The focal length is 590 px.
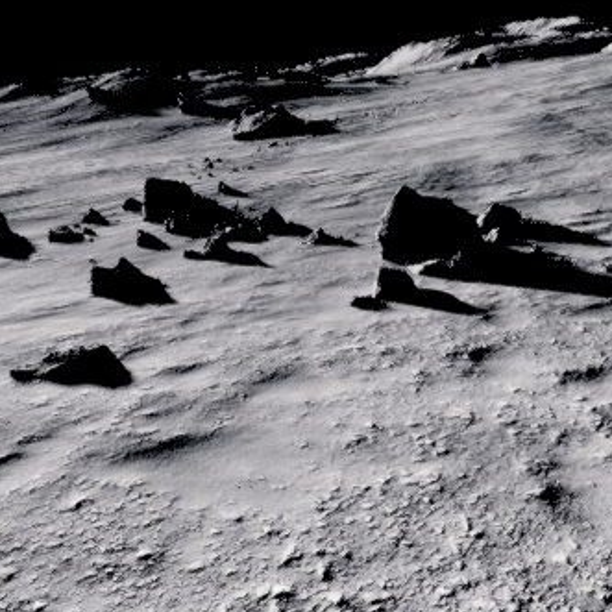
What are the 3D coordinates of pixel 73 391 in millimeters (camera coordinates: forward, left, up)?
(6068, 2493, -917)

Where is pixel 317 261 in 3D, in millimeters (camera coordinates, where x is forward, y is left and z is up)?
(11885, -170, 830)

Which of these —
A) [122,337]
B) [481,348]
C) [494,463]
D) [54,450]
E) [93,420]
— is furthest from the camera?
[122,337]

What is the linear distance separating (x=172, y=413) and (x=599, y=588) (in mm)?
3638

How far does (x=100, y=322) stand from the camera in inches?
346

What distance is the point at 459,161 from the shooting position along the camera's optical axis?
958 inches

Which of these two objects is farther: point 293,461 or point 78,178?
point 78,178

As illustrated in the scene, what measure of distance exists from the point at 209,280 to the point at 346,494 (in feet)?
25.4

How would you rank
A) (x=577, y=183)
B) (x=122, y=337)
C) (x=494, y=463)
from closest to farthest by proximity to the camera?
(x=494, y=463) → (x=122, y=337) → (x=577, y=183)

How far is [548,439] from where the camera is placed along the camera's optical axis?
4609 mm

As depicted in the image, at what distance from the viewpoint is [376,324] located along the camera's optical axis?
7820 millimetres

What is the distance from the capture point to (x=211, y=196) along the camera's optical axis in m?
22.8

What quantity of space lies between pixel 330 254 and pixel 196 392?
23.0 ft

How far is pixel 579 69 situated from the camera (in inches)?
2727

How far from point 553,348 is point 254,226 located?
1106cm

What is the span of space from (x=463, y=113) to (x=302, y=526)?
44978 millimetres

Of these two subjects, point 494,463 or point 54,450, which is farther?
point 54,450

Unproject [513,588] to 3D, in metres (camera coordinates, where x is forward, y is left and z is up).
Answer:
(3.04, -1.06, -1.48)

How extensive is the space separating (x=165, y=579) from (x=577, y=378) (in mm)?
4330

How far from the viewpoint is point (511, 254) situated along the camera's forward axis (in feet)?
36.7

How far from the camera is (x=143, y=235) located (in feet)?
49.9

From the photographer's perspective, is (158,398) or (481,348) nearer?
(158,398)

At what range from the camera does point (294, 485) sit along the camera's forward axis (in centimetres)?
407
